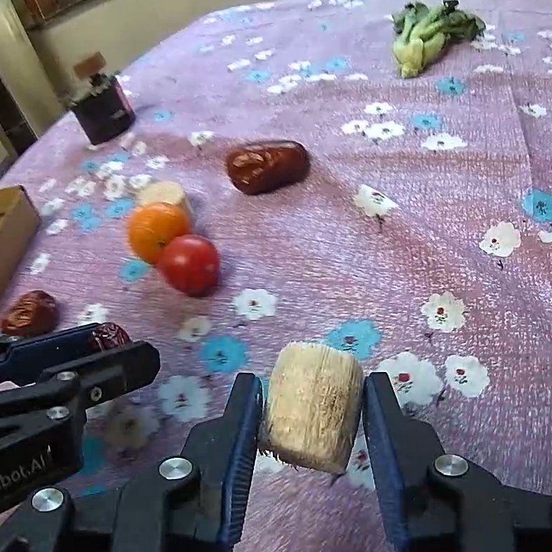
please estimate depth for the tomato @ (190, 258)
I need it in centimeters. No need to be exact. Say it as you would aloud.

Twenty-one centimetres

Let's figure out how wide the tomato @ (190, 258) is. I need it in centimeters. No need to be exact. Say it as you would aloud.

Three centimetres

Give me the range from the camera to the purple flowered cloth @ (456, 236). I need it in centimeters. No need to be exact. Say it as you would aloud.

Twenty centimetres

